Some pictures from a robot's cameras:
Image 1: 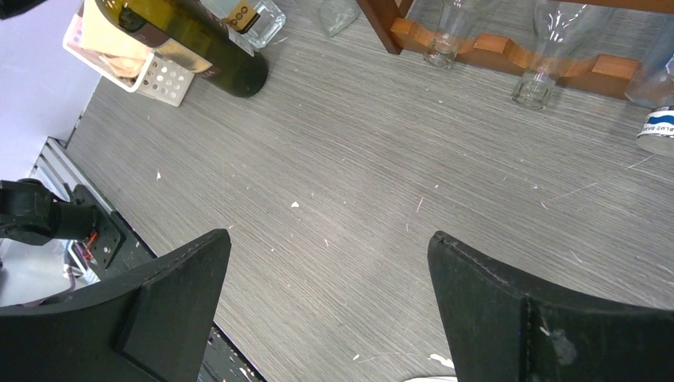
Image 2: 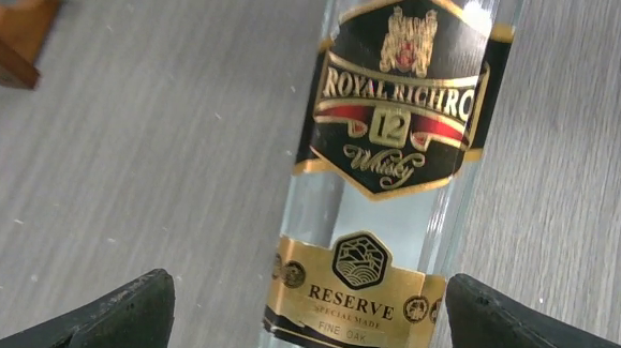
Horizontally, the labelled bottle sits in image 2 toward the right.
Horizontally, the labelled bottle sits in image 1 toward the left.
